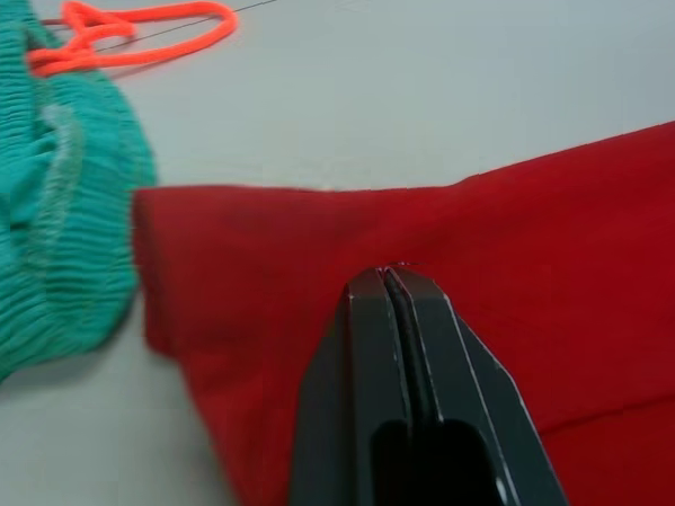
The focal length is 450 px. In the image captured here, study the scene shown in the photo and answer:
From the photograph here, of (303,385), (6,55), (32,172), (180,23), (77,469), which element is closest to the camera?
(303,385)

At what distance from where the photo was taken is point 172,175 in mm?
150

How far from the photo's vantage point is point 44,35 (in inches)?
7.67

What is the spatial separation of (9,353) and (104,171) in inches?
2.36

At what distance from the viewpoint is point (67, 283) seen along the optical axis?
4.28 inches

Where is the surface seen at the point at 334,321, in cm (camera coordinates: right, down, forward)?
(-0.1, 1.2, 7.7)

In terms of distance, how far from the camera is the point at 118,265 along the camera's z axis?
0.378ft

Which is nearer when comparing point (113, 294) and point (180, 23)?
point (113, 294)

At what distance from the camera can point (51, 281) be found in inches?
4.20

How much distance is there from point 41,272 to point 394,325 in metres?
0.089

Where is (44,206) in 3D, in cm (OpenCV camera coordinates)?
(-7.8, -1.2, 11.7)

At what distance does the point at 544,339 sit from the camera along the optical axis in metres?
0.093

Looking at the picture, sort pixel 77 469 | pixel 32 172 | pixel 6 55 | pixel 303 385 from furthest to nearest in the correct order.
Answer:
1. pixel 6 55
2. pixel 32 172
3. pixel 77 469
4. pixel 303 385

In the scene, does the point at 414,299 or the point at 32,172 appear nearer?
the point at 414,299

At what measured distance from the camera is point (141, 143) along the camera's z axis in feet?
0.520

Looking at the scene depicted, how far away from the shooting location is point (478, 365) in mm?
64

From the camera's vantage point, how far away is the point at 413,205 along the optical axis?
120mm

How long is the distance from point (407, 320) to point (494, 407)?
0.018 metres

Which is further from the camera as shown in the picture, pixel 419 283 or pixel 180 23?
pixel 180 23

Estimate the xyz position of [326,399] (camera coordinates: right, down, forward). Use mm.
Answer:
(-2, 20, 62)

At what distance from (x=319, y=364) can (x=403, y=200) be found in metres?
0.066

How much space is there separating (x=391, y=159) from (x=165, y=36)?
0.565 feet

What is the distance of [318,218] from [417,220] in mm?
26
